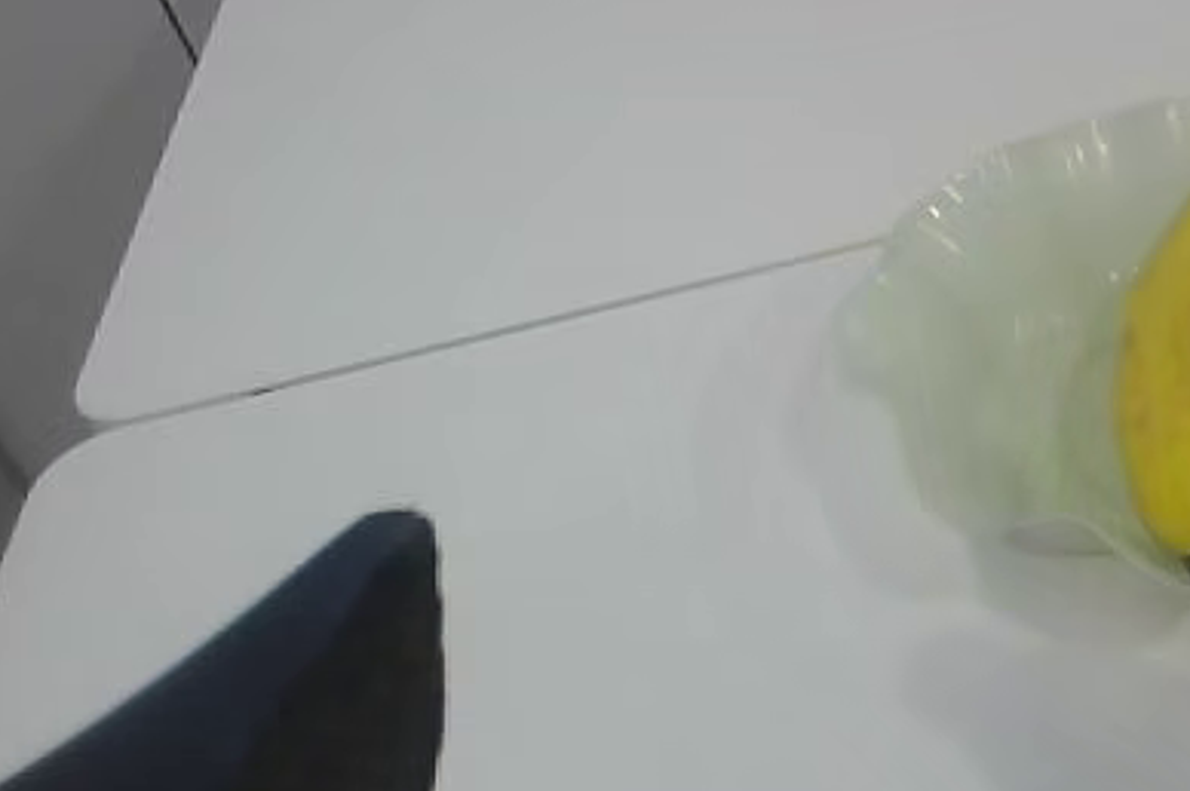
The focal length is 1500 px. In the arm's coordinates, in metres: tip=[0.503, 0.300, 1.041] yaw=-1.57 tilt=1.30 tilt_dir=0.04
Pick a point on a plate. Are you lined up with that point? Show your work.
Plate: pixel (1019, 314)
Going straight down, the gripper lands: below the picture
Error right in the picture ~ 0.028 m
Error up in the picture ~ 0.332 m
Picture right, in the arm's axes = (cos(yaw), sin(yaw)) = (cos(-1.57), sin(-1.57)) = (0.001, -1.000)
Picture up, in the arm's axes = (-sin(yaw), cos(yaw)) = (1.000, 0.001)
Move = error right * picture right + error up * picture up = 0.028 * (0.001, -1.000) + 0.332 * (1.000, 0.001) = (0.332, -0.028) m
Goal = tip + move = (0.503, 0.300) + (0.332, -0.028) = (0.835, 0.272) m
Distance to move = sqrt(0.332**2 + (-0.028)**2) = 0.333 m
Lined up (within 0.02 m)? 0.333 >= 0.02, so no
